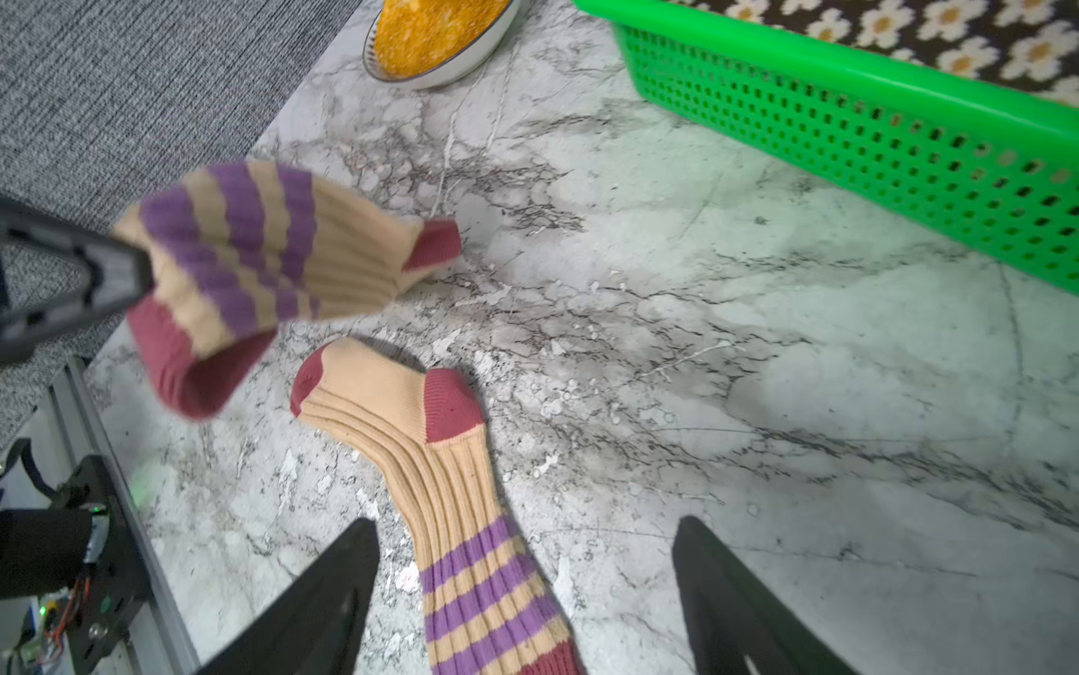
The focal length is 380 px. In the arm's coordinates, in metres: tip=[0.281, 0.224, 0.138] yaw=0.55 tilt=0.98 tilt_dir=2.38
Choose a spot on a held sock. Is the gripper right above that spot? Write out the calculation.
Held sock: pixel (251, 258)
Going straight down, the gripper lands at: (612, 539)
Gap right in the image ≈ -0.110 m
Gap up in the image ≈ 0.093 m
Image right, in the arm's axes = (cos(yaw), sin(yaw)) = (cos(0.55), sin(0.55)) = (0.853, 0.523)
Image up, in the arm's axes = (-sin(yaw), cos(yaw)) = (-0.523, 0.853)
Move = gap right × image right + gap up × image up = -0.110 × (0.853, 0.523) + 0.093 × (-0.523, 0.853) = (-0.142, 0.022) m
New position = tip + move = (0.281, 0.224) + (-0.142, 0.022) = (0.139, 0.246) m
Distance to move = √((-0.142)² + 0.022²) = 0.144 m
Lined up (within 0.02 m)? 0.144 ≥ 0.02, so no
